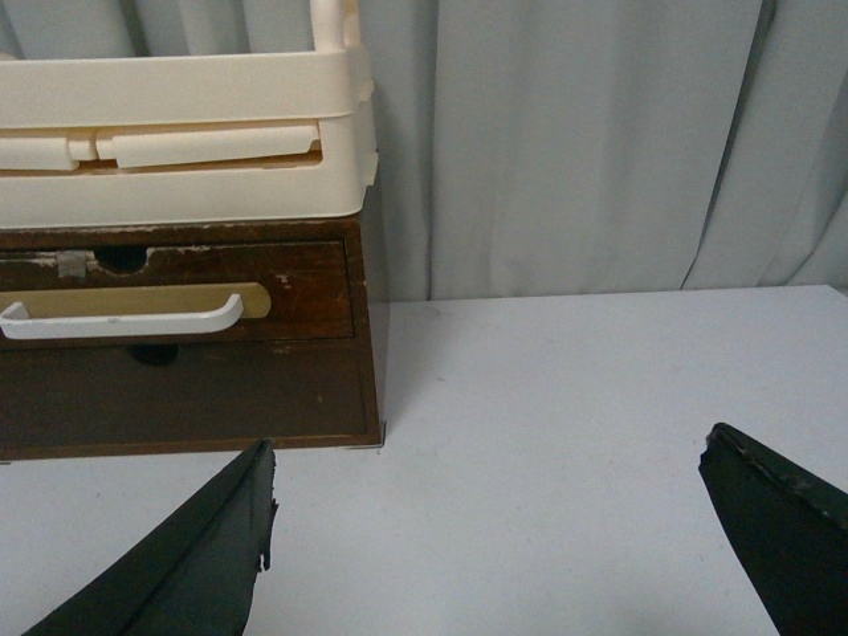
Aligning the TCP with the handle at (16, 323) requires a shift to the left.
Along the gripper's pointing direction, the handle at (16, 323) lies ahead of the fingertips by 24.4cm.
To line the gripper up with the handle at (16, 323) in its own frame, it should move 29.8cm left and 11.6cm down.
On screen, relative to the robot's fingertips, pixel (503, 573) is lower.
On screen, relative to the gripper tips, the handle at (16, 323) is higher.
